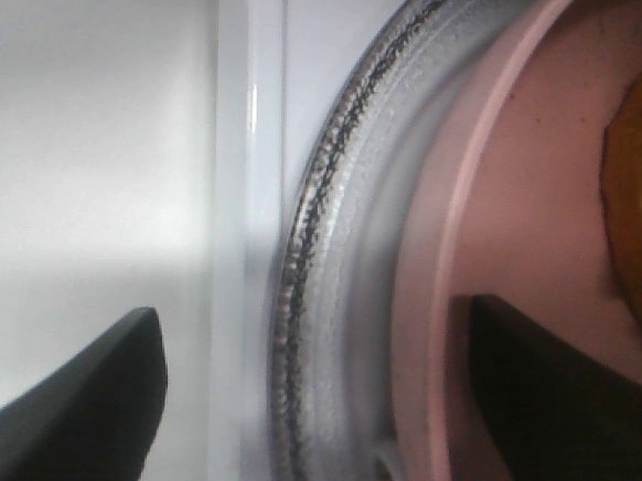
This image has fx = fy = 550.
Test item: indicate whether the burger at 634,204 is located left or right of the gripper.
right

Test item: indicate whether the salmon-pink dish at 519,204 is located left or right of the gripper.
right

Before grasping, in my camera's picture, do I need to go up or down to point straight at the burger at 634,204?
up

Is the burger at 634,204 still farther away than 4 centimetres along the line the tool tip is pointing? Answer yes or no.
no

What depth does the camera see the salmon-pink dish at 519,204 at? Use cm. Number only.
13.7

